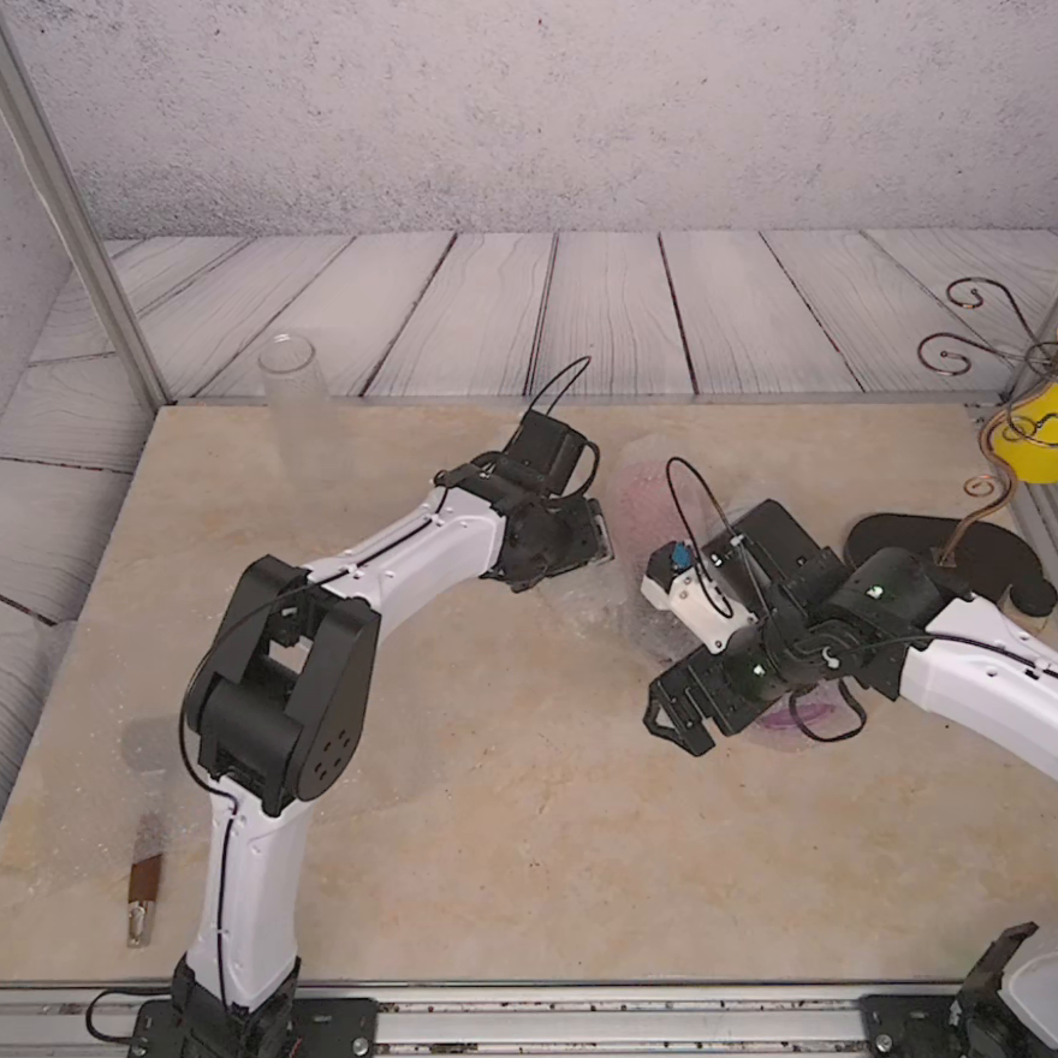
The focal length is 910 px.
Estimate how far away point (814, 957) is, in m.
0.795
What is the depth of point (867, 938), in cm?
80.5
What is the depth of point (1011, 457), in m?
0.934
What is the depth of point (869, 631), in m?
0.537
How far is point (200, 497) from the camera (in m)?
1.141
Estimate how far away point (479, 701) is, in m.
0.956
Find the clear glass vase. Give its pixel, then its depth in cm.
(297, 394), 102.4 cm
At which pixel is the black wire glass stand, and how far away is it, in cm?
(1047, 388), 84.2 cm
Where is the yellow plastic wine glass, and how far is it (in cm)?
(1041, 441), 74.7 cm
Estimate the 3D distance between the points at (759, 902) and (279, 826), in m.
0.478
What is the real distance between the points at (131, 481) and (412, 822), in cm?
58.7
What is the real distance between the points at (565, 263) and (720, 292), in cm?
20.1
